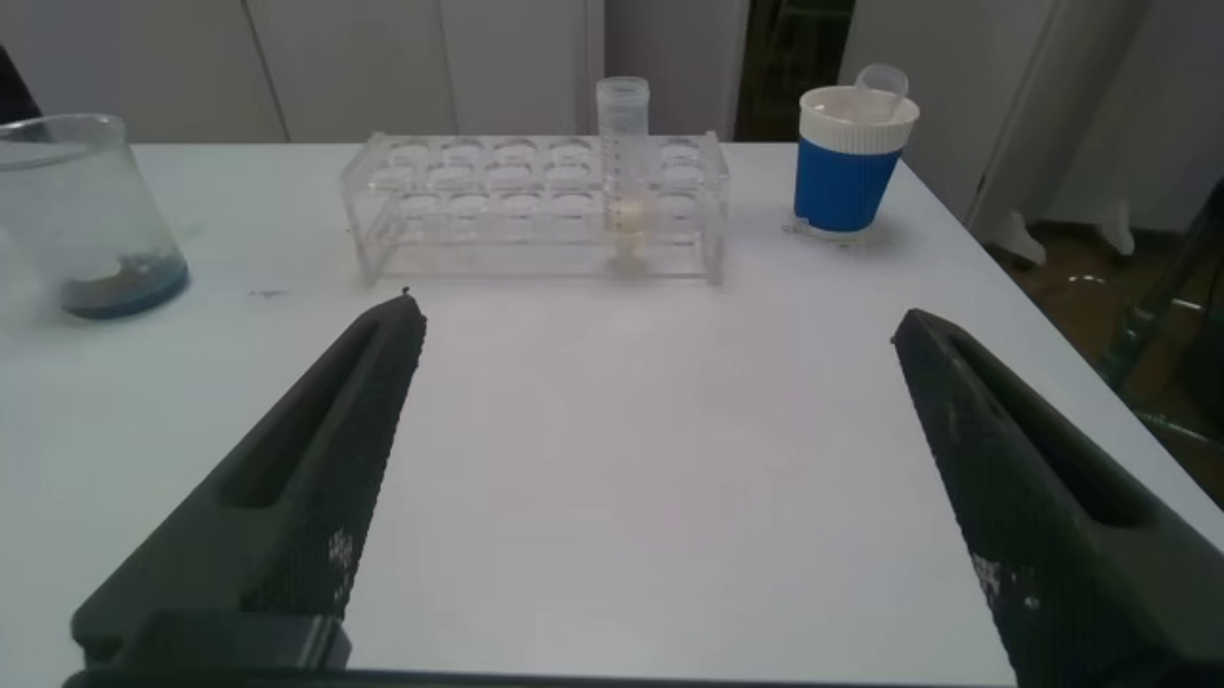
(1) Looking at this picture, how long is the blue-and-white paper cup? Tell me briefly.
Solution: Around 10.2 centimeters long.
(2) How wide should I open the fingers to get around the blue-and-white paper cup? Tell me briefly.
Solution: Looks like 6.3 centimeters.
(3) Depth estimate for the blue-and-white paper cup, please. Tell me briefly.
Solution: Somewhere near 40.6 centimeters.
